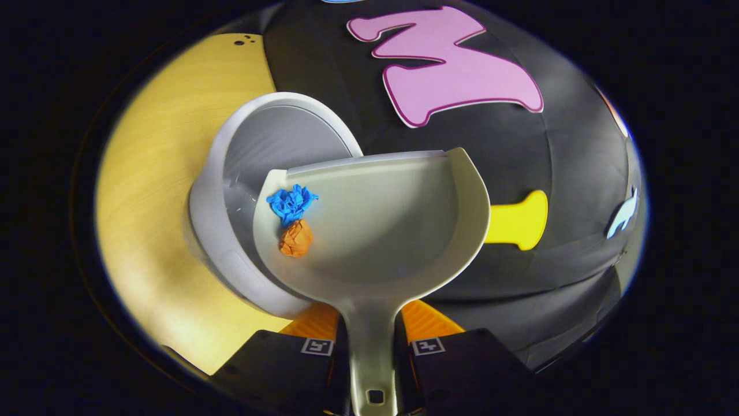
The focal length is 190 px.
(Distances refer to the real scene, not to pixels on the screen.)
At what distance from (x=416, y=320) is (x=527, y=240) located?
1.236 ft

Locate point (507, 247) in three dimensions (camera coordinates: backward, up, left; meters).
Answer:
(-0.323, -0.088, -0.307)

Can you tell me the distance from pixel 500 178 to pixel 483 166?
0.04 m

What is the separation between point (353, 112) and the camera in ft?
0.99

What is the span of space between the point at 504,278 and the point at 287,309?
0.50 metres

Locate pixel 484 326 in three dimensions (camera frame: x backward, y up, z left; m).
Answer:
(-0.429, -0.444, -0.394)

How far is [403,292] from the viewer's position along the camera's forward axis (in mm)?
117

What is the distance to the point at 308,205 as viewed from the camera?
171 mm

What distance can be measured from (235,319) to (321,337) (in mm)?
256

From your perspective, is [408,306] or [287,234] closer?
[408,306]

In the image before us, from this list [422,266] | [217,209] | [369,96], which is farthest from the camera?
[369,96]

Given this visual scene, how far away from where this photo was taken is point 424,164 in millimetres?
167

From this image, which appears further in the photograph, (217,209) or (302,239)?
(302,239)

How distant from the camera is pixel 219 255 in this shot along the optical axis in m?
0.07

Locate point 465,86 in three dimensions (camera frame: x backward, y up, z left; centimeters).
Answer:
(-20.4, 23.3, -15.6)

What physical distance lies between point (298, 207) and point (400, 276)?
4.63 inches

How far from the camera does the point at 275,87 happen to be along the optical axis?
30.5 cm

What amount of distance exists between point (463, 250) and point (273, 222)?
164 mm

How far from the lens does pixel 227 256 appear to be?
0.230 ft

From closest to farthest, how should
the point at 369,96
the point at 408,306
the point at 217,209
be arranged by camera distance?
the point at 217,209 < the point at 408,306 < the point at 369,96

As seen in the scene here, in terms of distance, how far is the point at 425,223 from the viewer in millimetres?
157

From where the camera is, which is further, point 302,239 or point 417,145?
point 417,145

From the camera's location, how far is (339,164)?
174 mm
